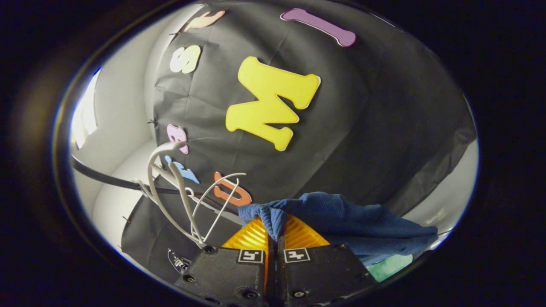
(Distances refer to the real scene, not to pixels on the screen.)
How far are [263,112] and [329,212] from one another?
1.472 feet

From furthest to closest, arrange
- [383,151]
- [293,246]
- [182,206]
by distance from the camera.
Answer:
1. [182,206]
2. [383,151]
3. [293,246]

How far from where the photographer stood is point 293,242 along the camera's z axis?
0.08 metres

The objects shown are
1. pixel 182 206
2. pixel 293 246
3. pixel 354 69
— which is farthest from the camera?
pixel 182 206

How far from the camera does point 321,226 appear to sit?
0.12m

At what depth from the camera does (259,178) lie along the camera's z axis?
66.3 centimetres

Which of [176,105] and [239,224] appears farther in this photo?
[239,224]

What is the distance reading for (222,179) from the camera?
764 millimetres

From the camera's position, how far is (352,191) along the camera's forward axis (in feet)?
1.81

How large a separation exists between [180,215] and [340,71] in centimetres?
149.4

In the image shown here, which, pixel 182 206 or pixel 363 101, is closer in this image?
pixel 363 101

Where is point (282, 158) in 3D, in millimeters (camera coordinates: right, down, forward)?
(35, 8, 568)

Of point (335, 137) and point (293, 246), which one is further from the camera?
point (335, 137)

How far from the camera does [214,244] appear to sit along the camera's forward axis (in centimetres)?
83.8

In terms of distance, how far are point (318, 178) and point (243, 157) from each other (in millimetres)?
357

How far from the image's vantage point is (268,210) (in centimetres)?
11.7

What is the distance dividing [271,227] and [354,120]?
47.0 centimetres

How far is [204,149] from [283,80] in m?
0.57

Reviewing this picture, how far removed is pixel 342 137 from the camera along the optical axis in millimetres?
455

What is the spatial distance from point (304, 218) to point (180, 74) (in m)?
0.88

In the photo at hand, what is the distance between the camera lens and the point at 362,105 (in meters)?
0.37

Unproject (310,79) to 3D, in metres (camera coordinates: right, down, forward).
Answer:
(0.119, -0.288, 0.374)

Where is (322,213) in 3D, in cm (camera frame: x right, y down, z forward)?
(5.0, 6.8, 12.6)
